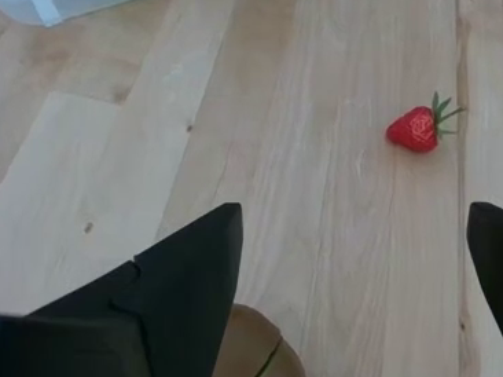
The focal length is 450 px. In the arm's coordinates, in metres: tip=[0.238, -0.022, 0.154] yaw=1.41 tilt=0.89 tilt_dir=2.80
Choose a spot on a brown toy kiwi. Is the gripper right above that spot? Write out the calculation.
Brown toy kiwi: at (259, 366)
Going straight down, the gripper lands at: (275, 327)
Error right in the picture ≈ -0.011 m
Error up in the picture ≈ -0.023 m
Picture right, in the arm's axes = (cos(yaw), sin(yaw)) = (cos(1.41), sin(1.41)) = (0.160, 0.987)
Picture up, in the arm's axes = (-sin(yaw), cos(yaw)) = (-0.987, 0.160)
Move = error right · picture right + error up · picture up = -0.011 · (0.160, 0.987) + (-0.023) · (-0.987, 0.160) = (0.021, -0.015) m
Target = tip + move = (0.238, -0.022) + (0.021, -0.015) = (0.259, -0.037) m
Distance to move = √(0.021² + (-0.015)²) = 0.026 m
Lined up (within 0.02 m)? 0.026 ≥ 0.02, so no
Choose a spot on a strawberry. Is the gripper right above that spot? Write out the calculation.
Strawberry: at (415, 131)
Going straight down, the gripper lands at: (275, 327)
Error right in the picture ≈ 0.085 m
Error up in the picture ≈ 0.122 m
Picture right, in the arm's axes = (cos(yaw), sin(yaw)) = (cos(1.41), sin(1.41)) = (0.160, 0.987)
Picture up, in the arm's axes = (-sin(yaw), cos(yaw)) = (-0.987, 0.160)
Move = error right · picture right + error up · picture up = 0.085 · (0.160, 0.987) + 0.122 · (-0.987, 0.160) = (-0.107, 0.103) m
Target = tip + move = (0.238, -0.022) + (-0.107, 0.103) = (0.131, 0.081) m
Distance to move = √((-0.107)² + 0.103²) = 0.149 m
Lined up (within 0.02 m)? 0.149 ≥ 0.02, so no
